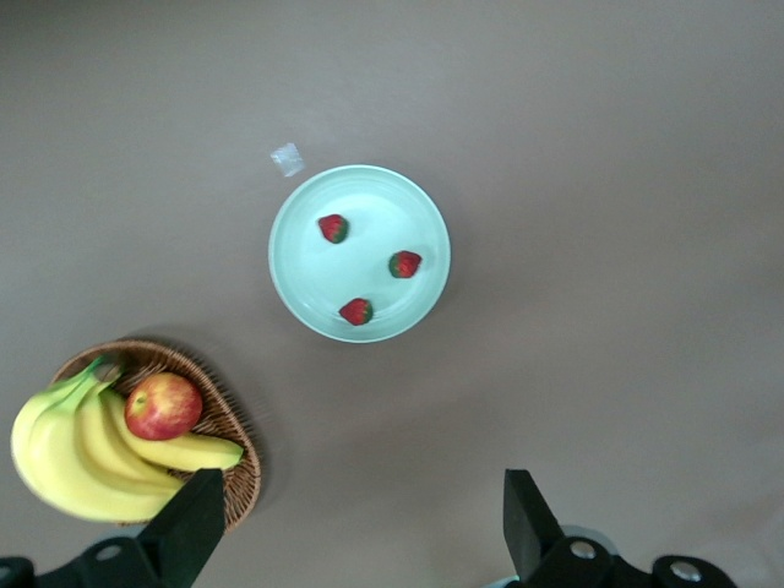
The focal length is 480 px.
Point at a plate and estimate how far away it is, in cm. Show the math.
Position in the image: (320, 275)
Endpoints: (268, 254), (450, 254)
Size in pixels = 450 − 268 = 182 px
Physical size ≈ 20.1 cm
Distance = focal length × physical size ÷ size in pixels = 480 × 20.1 ÷ 182 = 53.0 cm
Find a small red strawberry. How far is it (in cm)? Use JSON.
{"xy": [404, 263], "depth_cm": 52.5}
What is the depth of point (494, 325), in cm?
57.9
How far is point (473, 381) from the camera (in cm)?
59.4
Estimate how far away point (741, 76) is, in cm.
52.7
